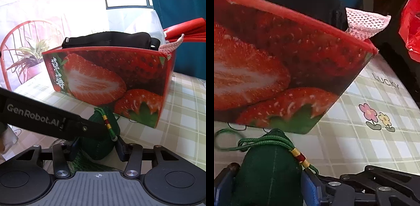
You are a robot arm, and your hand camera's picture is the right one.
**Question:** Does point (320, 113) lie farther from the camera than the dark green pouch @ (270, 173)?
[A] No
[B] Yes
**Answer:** B

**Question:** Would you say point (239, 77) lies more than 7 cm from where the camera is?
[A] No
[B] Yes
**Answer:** B

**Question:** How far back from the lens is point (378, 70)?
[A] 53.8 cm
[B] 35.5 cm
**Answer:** A

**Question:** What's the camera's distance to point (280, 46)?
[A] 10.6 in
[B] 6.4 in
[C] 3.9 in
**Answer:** B

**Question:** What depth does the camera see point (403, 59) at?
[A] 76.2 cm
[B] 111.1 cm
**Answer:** A

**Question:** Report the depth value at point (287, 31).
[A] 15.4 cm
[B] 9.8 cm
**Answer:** A

